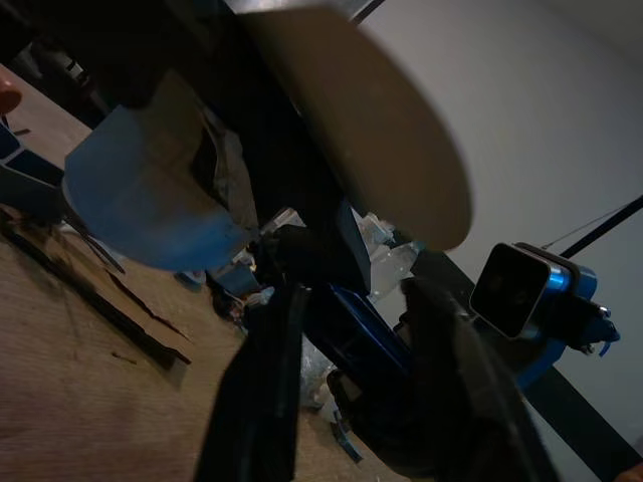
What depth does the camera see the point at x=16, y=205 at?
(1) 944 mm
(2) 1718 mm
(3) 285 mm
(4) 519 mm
3
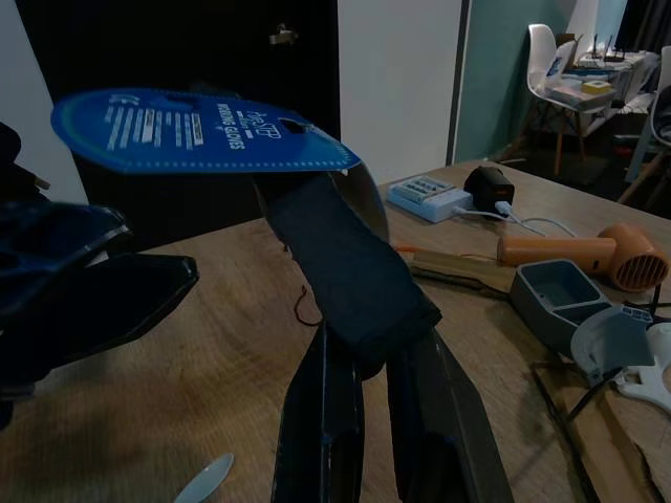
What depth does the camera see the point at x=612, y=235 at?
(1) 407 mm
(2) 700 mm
1
